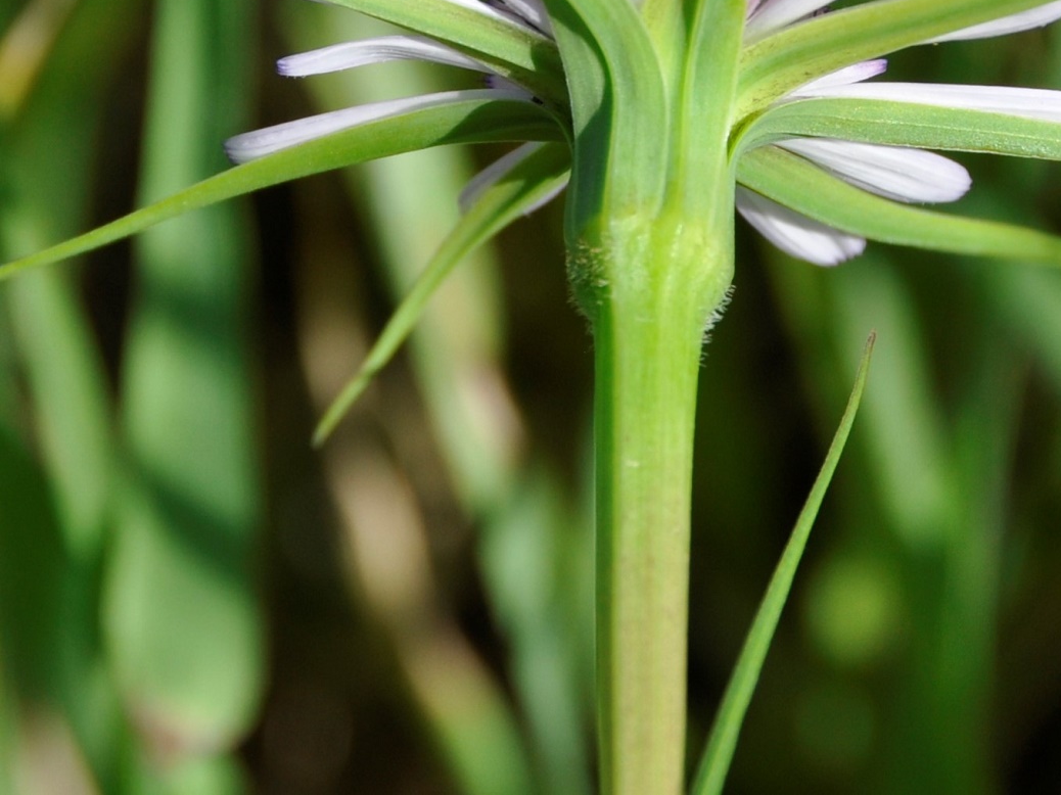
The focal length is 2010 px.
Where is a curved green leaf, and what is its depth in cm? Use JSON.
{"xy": [913, 222], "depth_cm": 9.6}
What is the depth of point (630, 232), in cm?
9.0
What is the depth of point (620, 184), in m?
0.090
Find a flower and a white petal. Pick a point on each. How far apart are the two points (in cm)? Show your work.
Flower: at (772, 9), depth ~ 9.3 cm
White petal: at (346, 122), depth ~ 9.6 cm
Gap across the image ~ 2.1 cm
Depth gap = 9.6 - 9.3 = 0.3 cm
Distance = sqrt(gap across the image**2 + depth gap**2) = sqrt(2.1**2 + 0.3**2) = 2.1 cm
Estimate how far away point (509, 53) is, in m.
0.092
